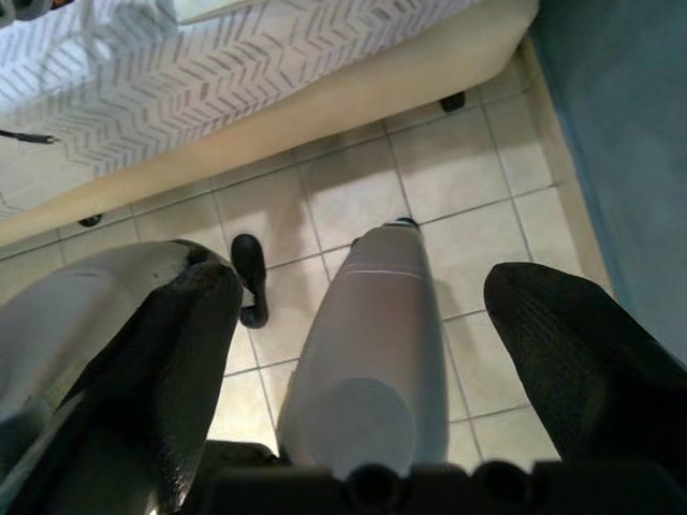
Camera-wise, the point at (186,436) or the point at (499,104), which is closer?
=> The point at (186,436).
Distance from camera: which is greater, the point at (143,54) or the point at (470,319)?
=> The point at (470,319).
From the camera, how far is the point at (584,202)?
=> 68.6 cm.
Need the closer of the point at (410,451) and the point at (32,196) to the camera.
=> The point at (410,451).
